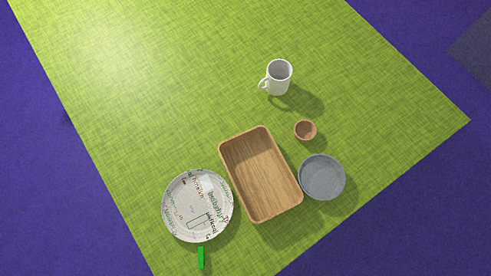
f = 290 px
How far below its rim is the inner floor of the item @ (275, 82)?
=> ~84 mm
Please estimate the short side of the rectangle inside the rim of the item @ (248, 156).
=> ~145 mm
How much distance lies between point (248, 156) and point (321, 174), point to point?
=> ~216 mm
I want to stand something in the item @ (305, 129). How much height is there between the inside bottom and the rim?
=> ~26 mm
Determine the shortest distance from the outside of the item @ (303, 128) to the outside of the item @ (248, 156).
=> ~68 mm
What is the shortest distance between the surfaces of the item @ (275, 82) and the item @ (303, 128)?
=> ~110 mm
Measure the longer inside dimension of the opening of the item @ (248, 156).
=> ~232 mm
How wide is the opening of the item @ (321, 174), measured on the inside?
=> ~123 mm
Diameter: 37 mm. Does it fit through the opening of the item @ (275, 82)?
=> Yes
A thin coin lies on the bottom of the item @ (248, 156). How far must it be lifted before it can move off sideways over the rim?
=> ~45 mm
